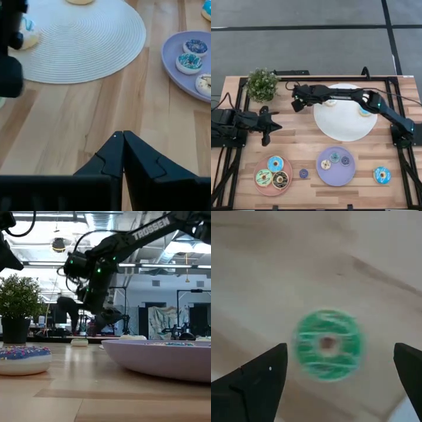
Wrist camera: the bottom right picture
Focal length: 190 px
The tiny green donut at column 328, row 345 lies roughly 2.5 cm from the fingertips.
